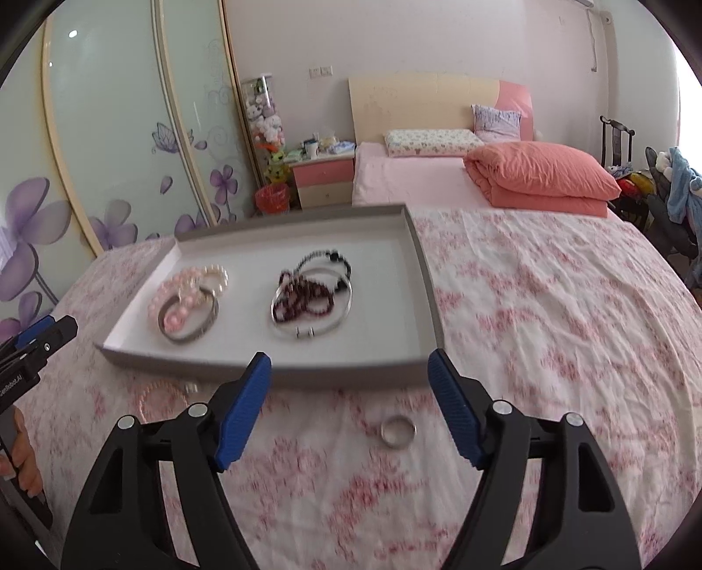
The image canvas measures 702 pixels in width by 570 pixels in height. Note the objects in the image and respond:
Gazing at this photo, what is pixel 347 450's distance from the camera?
0.138m

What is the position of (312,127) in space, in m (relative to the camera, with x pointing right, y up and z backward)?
(-0.298, 1.245, -1.879)

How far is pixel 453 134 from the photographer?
1.570m

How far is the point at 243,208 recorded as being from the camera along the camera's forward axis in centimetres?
191.3

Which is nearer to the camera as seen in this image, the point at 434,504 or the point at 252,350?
the point at 434,504

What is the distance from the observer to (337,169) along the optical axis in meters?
1.760

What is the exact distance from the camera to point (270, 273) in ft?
0.912

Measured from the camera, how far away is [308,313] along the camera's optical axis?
0.224 metres

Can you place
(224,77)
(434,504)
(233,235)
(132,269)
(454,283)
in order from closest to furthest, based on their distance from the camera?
(434,504) < (454,283) < (233,235) < (132,269) < (224,77)

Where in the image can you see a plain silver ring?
(399, 431)

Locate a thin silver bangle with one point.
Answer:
(316,324)

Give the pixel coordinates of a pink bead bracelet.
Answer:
(160, 401)

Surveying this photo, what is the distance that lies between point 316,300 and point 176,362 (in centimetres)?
12.8

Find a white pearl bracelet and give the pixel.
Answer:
(217,276)

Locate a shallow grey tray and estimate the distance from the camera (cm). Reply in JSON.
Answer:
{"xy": [421, 271], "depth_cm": 21.8}

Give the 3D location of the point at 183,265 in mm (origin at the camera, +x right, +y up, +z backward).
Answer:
(-227, 26, -319)

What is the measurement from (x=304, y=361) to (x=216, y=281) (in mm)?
155

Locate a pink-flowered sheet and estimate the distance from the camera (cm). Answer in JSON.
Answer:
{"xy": [548, 307], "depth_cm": 19.3}

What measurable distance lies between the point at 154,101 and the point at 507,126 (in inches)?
90.34

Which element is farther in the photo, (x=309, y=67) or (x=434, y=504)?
(x=309, y=67)

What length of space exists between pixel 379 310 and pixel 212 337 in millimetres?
150

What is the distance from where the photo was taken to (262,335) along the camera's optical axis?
21.4 centimetres

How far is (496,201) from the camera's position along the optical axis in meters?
0.958
